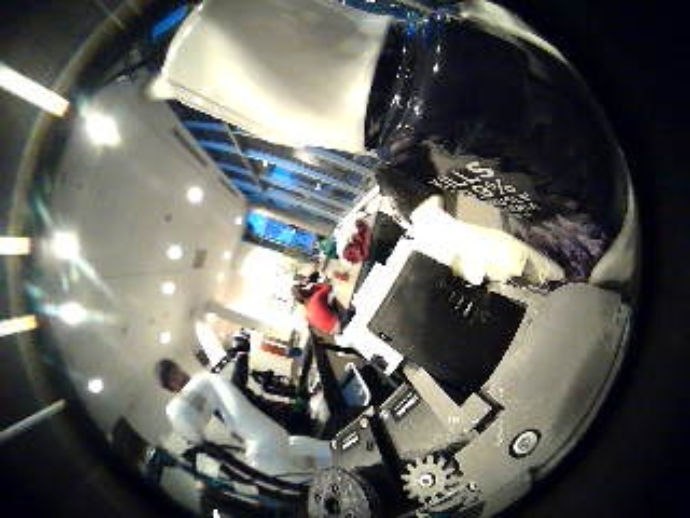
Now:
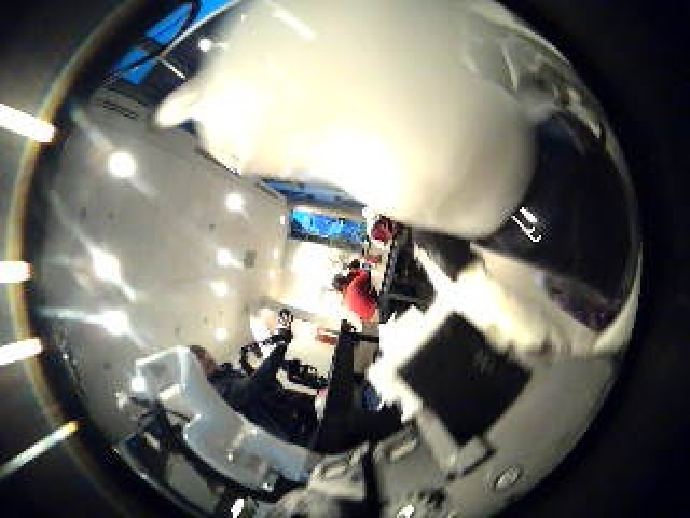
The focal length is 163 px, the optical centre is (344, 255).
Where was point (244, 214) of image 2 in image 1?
[201, 209]
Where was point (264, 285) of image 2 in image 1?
[211, 289]
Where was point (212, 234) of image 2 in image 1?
[167, 225]
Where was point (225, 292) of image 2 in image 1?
[172, 291]
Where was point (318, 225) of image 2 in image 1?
[271, 230]
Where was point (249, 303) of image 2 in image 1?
[195, 306]
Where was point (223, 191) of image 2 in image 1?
[185, 180]
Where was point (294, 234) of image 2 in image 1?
[248, 237]
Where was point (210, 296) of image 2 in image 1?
[157, 294]
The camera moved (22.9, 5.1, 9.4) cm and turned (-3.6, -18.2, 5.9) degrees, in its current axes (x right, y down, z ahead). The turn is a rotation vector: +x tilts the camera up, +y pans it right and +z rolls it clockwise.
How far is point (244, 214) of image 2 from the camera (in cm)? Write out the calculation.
In image 1: (201, 209)
Lens distortion: too large to triangulate
Estimated depth ≈ 431.7 cm
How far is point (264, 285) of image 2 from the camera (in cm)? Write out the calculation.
In image 1: (211, 289)
Lens distortion: too large to triangulate
Estimated depth ≈ 574.3 cm
